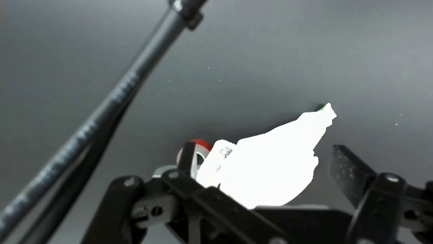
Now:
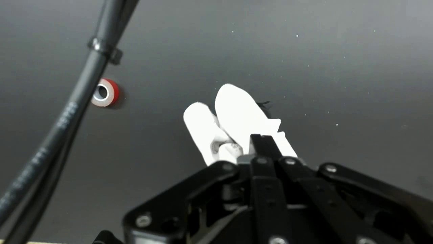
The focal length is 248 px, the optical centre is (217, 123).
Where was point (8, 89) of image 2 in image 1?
[81, 124]
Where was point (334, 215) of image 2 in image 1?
on the gripper
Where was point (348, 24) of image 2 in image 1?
out of view
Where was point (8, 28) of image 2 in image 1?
[101, 52]
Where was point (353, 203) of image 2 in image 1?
on the gripper
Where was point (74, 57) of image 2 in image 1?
[172, 106]
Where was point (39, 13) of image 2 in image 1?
[145, 42]
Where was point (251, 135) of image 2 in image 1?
moved
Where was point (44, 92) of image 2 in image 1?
[122, 137]
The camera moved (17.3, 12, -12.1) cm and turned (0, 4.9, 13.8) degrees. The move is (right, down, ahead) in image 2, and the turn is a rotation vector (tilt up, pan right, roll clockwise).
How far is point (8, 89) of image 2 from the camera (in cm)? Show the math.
Same point in image 1: (81, 124)
Lens distortion: small
Without the rotation = (81, 124) rotated by (0, -4.9, -13.8) degrees = (57, 161)
Shift in y = 161 - 89 = 72 px
Pixels from centre = 161 - 123 = 38 px
Depth = (focal length * move down - pixels from centre * move ahead) / shift = (248 * 12 - 38 * (-12.1)) / 72 = (2976 - (-459.8)) / 72 = 3435.8 / 72 = 47.7 cm
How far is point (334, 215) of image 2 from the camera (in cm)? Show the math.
Same point in image 1: it moves with the camera, so can't triangulate
Depth ≈ 8.2 cm
